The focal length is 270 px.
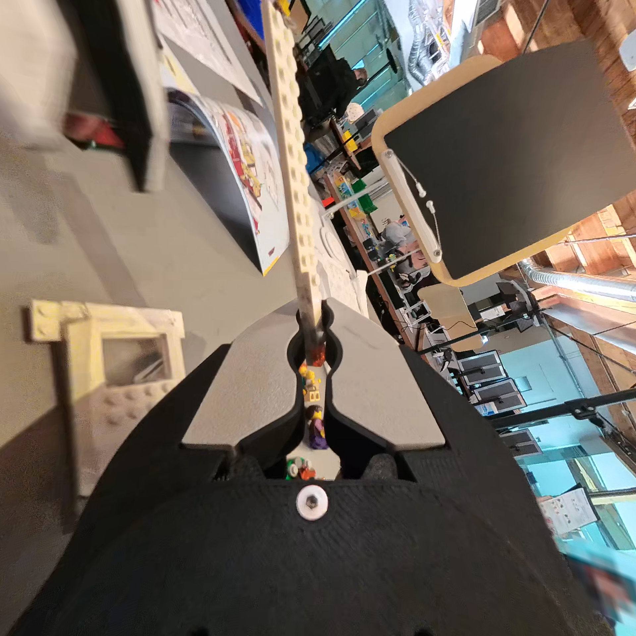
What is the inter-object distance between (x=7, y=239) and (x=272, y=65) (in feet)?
0.431

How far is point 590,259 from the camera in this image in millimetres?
4337

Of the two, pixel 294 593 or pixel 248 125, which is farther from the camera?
pixel 248 125

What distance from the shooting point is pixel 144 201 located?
18.5 cm

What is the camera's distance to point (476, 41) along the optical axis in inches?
147.34

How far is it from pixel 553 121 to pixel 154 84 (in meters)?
0.628

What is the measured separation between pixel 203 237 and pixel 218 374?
0.175 metres

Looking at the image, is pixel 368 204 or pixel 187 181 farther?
pixel 368 204

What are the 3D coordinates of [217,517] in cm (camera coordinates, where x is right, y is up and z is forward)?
(-1.8, -3.6, 4.8)

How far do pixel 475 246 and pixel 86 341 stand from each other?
52.7 cm

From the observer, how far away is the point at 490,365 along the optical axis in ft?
7.394

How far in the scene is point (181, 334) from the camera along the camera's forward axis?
0.516 feet

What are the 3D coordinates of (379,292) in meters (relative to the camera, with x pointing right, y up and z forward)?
(0.398, 0.167, 1.737)

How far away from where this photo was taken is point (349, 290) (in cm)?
46.1

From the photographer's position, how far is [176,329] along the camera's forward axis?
15.6cm

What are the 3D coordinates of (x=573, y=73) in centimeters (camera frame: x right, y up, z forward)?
(43.9, 42.1, 45.9)

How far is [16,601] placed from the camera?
82mm

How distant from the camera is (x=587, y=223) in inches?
159.98

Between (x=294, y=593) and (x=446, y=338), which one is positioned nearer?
(x=294, y=593)

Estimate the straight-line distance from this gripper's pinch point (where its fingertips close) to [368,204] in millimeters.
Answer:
2061

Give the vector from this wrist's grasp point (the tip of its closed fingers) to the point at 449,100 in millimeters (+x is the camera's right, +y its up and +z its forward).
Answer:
(222, 357, 303)

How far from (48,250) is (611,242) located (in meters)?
6.210

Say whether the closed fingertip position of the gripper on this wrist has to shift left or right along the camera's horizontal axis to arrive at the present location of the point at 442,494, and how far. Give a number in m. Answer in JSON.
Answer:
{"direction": "right", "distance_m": 0.026}

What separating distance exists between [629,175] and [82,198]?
77.9 cm

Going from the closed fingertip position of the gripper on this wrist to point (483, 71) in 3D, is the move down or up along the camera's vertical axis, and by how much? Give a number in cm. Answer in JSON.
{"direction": "up", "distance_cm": 40.1}

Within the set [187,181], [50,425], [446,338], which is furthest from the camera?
[446,338]

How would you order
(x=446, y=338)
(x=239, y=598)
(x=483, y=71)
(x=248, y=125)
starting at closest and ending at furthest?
(x=239, y=598) → (x=248, y=125) → (x=483, y=71) → (x=446, y=338)
